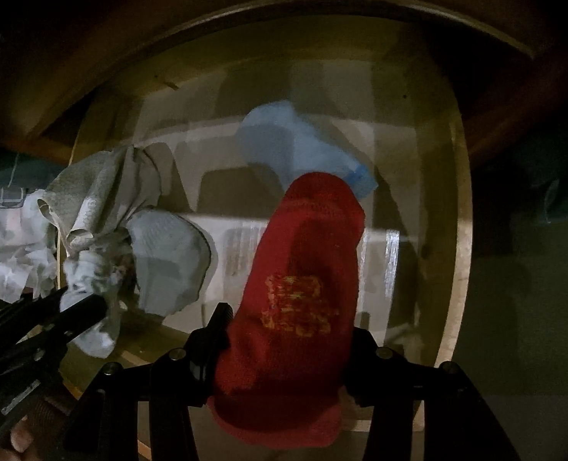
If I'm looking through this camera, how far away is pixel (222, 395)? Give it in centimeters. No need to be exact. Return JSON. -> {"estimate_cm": 6}
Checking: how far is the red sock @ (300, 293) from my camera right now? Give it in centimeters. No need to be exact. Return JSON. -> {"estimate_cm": 8}
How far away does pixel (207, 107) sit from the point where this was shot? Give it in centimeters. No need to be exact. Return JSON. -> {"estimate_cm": 22}
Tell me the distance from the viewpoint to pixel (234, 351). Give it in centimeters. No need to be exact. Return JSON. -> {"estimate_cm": 8}
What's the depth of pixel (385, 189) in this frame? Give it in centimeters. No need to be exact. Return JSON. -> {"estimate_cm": 17}
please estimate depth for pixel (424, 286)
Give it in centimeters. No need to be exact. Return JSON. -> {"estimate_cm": 14}
